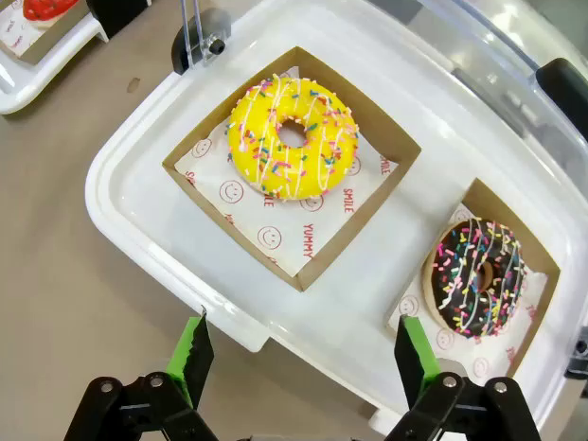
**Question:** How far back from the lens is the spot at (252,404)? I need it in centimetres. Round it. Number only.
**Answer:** 23

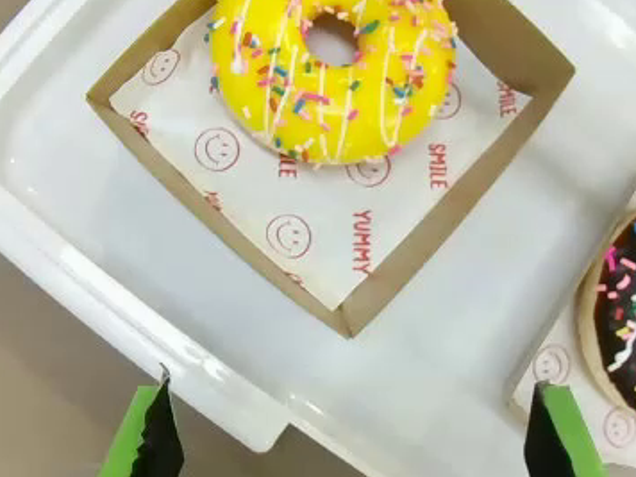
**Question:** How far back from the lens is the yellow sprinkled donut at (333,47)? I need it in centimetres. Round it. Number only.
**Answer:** 24

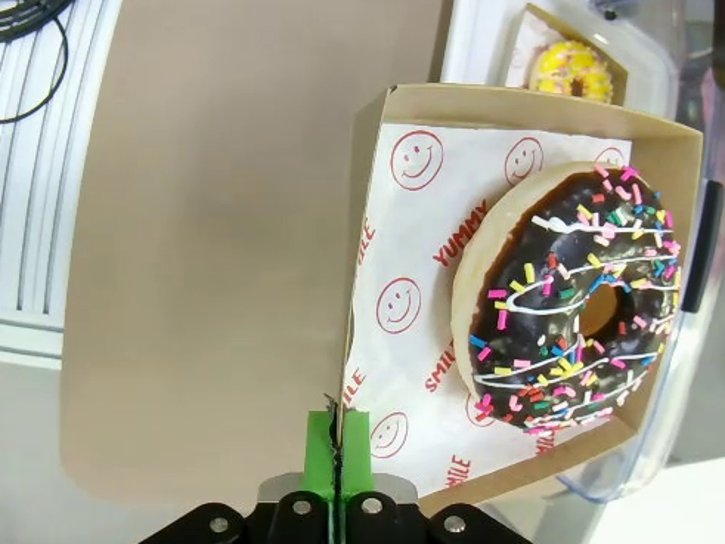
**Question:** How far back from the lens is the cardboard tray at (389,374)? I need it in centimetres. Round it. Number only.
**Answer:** 18

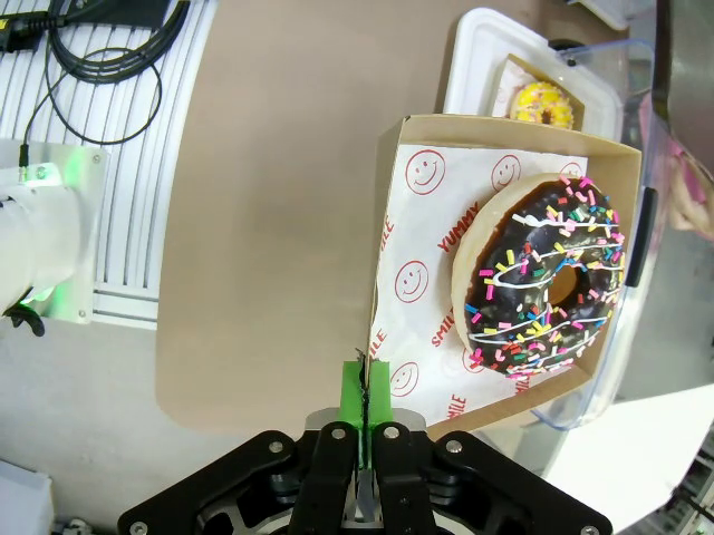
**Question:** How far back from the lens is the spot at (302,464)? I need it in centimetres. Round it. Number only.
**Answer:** 10

